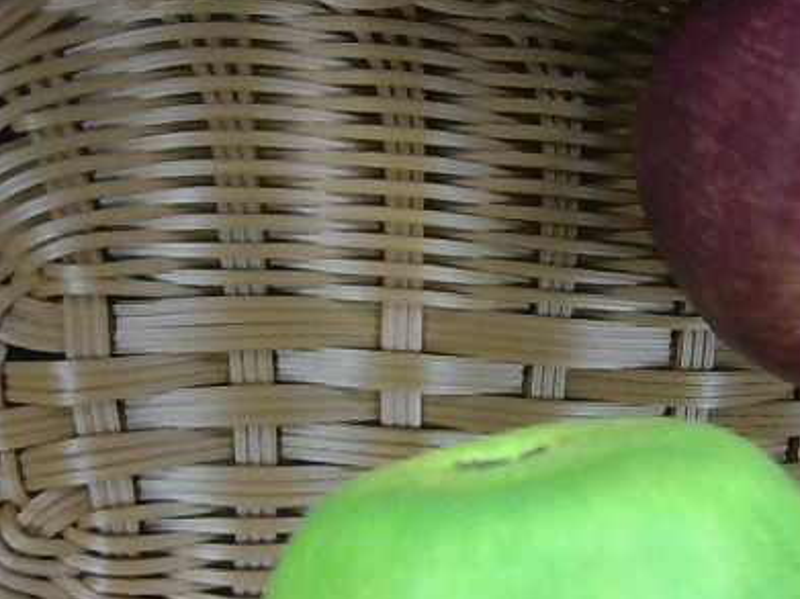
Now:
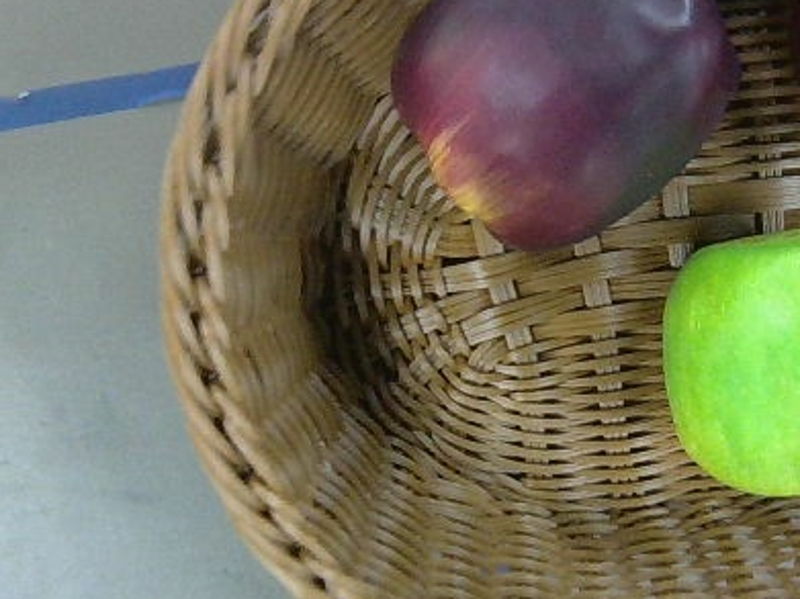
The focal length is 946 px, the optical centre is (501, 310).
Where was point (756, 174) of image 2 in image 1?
[532, 307]
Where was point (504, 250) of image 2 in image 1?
[110, 353]
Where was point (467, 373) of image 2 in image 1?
[12, 534]
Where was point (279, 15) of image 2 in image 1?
out of view
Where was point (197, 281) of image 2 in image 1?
out of view
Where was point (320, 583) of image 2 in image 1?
out of view
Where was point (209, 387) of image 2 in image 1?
out of view
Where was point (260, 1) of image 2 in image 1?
out of view
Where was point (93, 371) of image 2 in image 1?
out of view
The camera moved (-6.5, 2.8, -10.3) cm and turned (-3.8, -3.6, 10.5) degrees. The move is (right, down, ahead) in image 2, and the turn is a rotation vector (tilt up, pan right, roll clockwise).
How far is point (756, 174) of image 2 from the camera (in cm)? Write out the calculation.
Same point in image 1: (532, 307)
Lens distortion: small
With the camera's turn undone = (532, 307) rotated by (3.8, 3.6, -10.5) degrees = (585, 233)
Shift in x = 585 - 756 = -171 px
Pixels from centre = 585 - 501 = 84 px
Depth = (focal length * move right - pixels from centre * move ahead) / shift = (946 * (-6.5) - 84 * (-10.3)) / (-171) = (-6149 - (-865.2)) / (-171) = -5283.8 / (-171) = 30.9 cm
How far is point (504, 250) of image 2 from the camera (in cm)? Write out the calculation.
Same point in image 1: (110, 353)
Lens distortion: small
With the camera's turn undone = (110, 353) rotated by (3.8, 3.6, -10.5) degrees = (187, 354)
Shift in x = 187 - 504 = -317 px
Pixels from centre = 187 - 501 = -314 px
Depth = (focal length * move right - pixels from centre * move ahead) / shift = (946 * (-6.5) - (-314) * (-10.3)) / (-317) = (-6149 - 3234.2) / (-317) = -9383.2 / (-317) = 29.6 cm
